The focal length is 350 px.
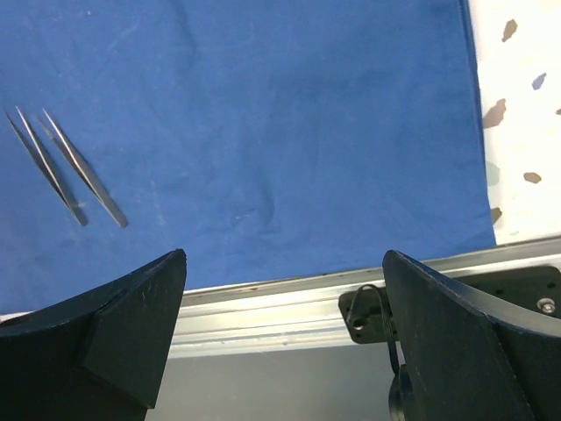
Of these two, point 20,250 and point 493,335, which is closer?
point 493,335

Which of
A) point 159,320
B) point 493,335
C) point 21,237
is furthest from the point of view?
point 21,237

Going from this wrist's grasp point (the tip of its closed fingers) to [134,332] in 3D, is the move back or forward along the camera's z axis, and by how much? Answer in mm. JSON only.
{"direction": "back", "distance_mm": 51}

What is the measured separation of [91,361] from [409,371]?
3.88 inches

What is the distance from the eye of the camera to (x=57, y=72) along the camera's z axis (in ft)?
0.938

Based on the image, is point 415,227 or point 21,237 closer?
point 415,227

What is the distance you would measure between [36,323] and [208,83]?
0.764ft

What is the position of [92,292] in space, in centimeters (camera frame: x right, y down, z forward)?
(-5.5, 2.1, 9.6)

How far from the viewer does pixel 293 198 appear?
30.8cm

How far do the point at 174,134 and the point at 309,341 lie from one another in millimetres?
279

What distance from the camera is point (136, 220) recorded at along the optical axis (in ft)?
1.185

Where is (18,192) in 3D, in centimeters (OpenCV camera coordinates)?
(-29.3, -2.6, 37.2)

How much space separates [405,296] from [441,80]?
0.169 meters

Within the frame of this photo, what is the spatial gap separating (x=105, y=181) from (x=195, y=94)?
5.50 inches

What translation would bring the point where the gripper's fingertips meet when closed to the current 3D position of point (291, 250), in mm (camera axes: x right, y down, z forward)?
(5, 16, 189)

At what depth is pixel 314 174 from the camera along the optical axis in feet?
0.957

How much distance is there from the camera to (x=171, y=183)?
1.061 ft

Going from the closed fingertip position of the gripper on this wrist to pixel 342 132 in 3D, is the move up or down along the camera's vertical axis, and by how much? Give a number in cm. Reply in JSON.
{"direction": "up", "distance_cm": 8.2}

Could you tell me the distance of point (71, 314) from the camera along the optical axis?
0.258 ft

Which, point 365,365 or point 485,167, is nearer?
point 485,167

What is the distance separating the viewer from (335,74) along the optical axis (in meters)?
0.246

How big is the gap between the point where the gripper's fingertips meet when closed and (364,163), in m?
0.153

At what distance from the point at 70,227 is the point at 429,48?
0.395 m

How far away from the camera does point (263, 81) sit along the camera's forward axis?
0.259 meters

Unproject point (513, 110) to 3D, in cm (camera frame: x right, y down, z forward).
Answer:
(16.0, -7.4, 24.2)

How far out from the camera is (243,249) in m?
0.351

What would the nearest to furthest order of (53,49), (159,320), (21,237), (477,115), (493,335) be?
(493,335) → (159,320) → (477,115) → (53,49) → (21,237)
